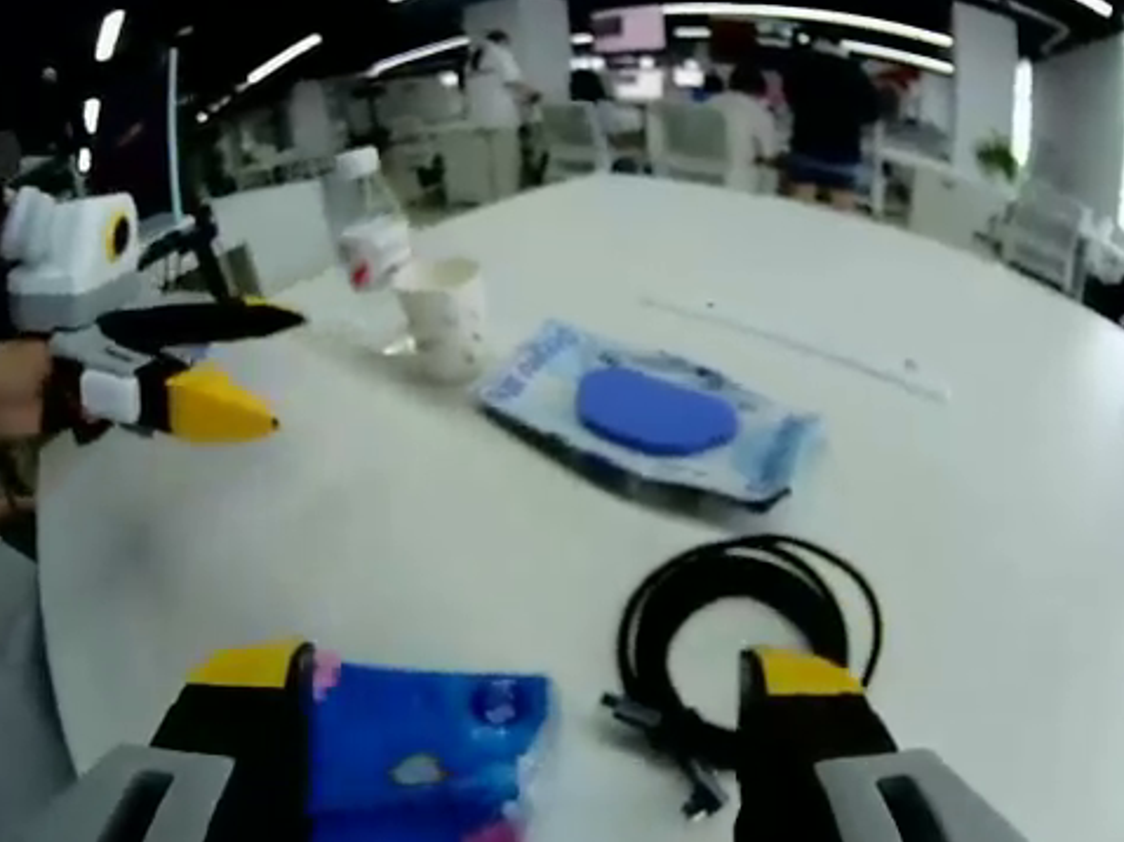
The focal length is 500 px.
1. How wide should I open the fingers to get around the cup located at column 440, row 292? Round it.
5 cm
